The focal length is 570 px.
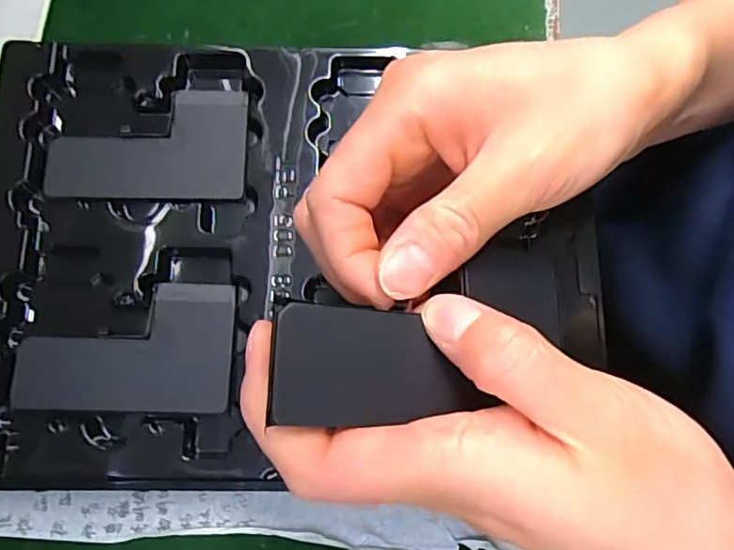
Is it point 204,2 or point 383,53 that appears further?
point 204,2

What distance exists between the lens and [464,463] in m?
0.140

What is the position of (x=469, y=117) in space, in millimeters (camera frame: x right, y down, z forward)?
(30, -46, 164)

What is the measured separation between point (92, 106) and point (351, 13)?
6.00 inches

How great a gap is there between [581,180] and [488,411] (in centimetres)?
7.6

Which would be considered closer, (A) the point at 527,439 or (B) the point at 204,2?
(A) the point at 527,439

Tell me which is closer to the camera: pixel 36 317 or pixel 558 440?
pixel 558 440

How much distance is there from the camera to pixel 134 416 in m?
0.250

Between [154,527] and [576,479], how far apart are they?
213 millimetres

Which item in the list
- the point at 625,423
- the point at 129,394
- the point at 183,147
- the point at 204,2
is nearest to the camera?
the point at 625,423

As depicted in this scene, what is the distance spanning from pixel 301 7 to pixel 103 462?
26.4cm

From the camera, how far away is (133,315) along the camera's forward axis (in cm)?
26.0

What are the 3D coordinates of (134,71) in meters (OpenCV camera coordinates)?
(-0.115, -0.101, 0.280)

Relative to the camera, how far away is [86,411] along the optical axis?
9.81 inches

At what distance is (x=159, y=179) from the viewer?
27.2 cm

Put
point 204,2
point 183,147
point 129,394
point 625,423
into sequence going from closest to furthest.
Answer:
point 625,423
point 129,394
point 183,147
point 204,2

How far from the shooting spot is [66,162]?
0.902 ft

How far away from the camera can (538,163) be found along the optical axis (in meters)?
0.165

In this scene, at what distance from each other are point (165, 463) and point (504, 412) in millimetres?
155

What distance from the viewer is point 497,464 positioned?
0.139m

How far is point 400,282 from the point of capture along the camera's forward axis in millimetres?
162

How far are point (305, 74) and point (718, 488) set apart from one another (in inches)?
9.37

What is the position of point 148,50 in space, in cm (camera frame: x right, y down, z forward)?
(-11.0, -11.3, 28.3)
